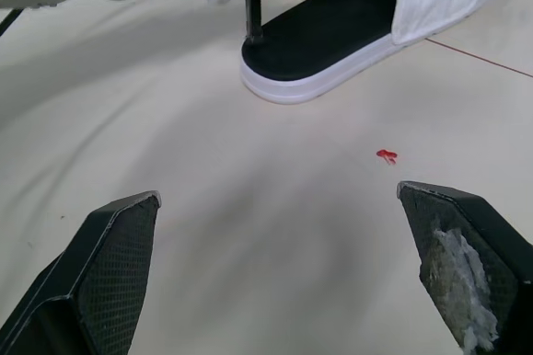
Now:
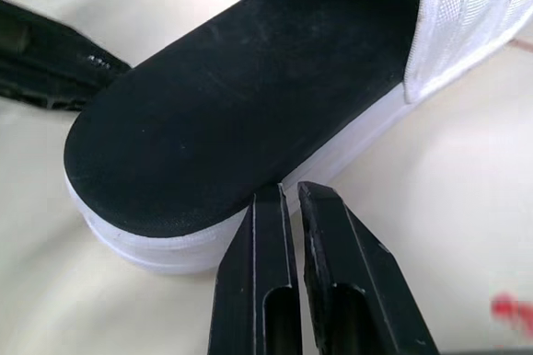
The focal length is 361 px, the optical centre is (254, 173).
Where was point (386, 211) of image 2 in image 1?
[330, 110]
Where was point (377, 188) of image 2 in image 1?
[327, 101]
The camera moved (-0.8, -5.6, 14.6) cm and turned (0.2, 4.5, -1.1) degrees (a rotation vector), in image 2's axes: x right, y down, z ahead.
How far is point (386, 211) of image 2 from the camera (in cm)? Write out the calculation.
Same point in image 1: (330, 110)
Lens distortion: small
Without the rotation = (330, 110) rotated by (-0.2, -4.5, 1.1) degrees = (302, 113)
Parallax in y = 113 − 211 = -98 px
Pixels from centre = 113 − 173 = -60 px
Depth = (focal length × move down − pixels from centre × move ahead) / parallax = (361 × (-5.6) − (-60) × 14.6) / (-98) = (-2021.6 − (-876)) / (-98) = -1145.6 / (-98) = 11.7 cm
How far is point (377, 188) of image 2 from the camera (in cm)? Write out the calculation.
Same point in image 1: (327, 101)
Lens distortion: small
Without the rotation = (327, 101) rotated by (-0.2, -4.5, 1.1) degrees = (299, 104)
Parallax in y = 104 − 188 = -84 px
Pixels from centre = 104 − 173 = -69 px
Depth = (focal length × move down − pixels from centre × move ahead) / parallax = (361 × (-5.6) − (-69) × 14.6) / (-84) = (-2021.6 − (-1007.4)) / (-84) = -1014.2 / (-84) = 12.1 cm
